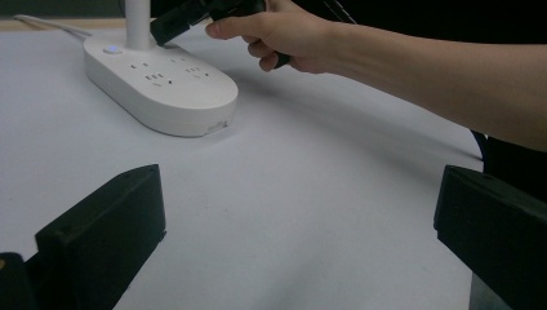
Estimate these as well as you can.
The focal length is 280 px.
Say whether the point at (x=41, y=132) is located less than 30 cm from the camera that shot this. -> yes
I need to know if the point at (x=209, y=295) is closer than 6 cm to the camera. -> no
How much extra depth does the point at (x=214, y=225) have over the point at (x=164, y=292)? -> 4 cm
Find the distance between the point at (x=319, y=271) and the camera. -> 18 cm
